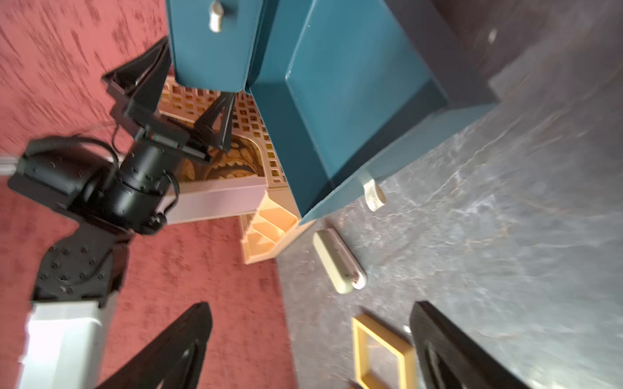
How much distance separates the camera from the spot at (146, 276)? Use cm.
The spot at (146, 276) appears at a camera distance of 59.9 cm.

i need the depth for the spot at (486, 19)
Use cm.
The spot at (486, 19) is at a depth of 17.3 cm.

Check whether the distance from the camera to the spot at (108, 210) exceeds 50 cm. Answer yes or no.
no

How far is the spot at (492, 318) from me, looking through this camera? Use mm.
Relative to the camera, the spot at (492, 318) sits at a depth of 189 mm.

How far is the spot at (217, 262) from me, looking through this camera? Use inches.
In camera coordinates, the spot at (217, 262) has a depth of 27.0 in.

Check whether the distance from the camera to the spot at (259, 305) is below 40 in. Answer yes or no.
yes

